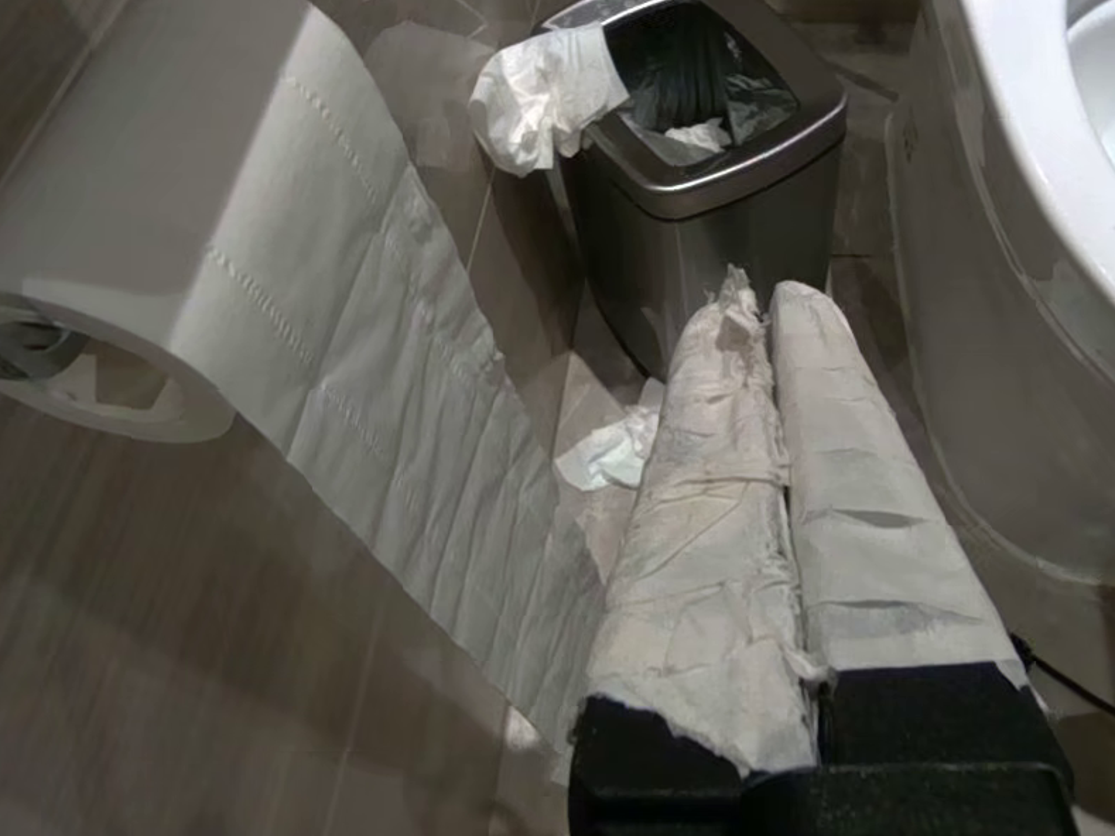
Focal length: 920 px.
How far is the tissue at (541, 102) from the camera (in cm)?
64.5
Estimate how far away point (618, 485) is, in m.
0.854
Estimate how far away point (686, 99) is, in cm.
82.6
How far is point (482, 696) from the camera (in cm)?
70.1
